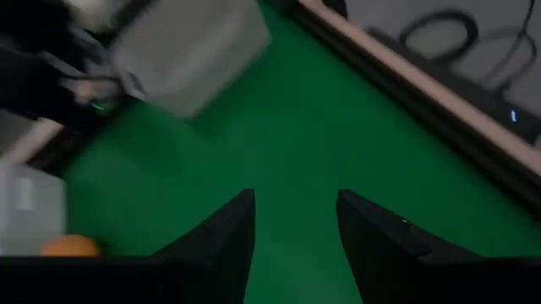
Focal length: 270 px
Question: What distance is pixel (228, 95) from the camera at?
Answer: Pixel (228, 95) lies at roughly 38.3 cm from the camera.

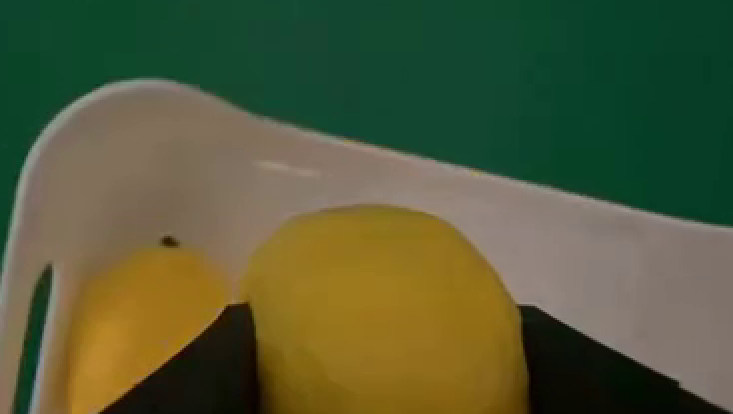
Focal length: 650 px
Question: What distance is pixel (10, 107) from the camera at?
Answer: Pixel (10, 107) lies at roughly 19.0 cm from the camera.

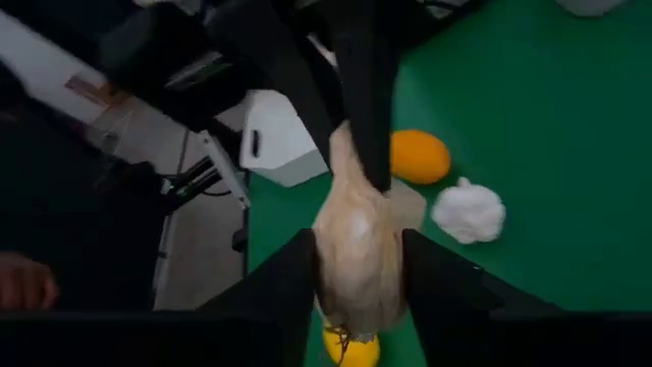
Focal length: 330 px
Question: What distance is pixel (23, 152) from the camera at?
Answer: Pixel (23, 152) lies at roughly 180.2 cm from the camera.

